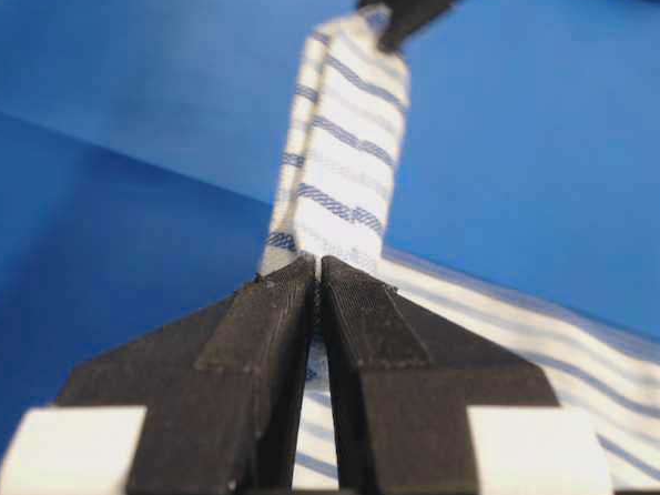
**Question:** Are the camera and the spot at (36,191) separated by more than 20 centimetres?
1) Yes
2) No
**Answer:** 1

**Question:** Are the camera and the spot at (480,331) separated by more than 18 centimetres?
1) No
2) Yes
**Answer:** 2

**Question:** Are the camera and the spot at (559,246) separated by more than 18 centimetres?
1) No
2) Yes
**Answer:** 2

